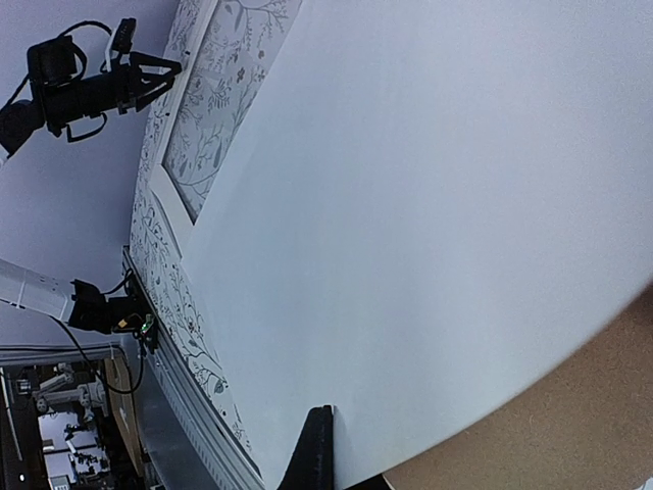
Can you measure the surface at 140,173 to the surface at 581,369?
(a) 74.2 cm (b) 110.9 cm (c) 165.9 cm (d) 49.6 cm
a
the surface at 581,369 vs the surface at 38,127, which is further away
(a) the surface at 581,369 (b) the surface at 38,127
b
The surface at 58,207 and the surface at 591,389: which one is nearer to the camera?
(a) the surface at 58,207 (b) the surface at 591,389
b
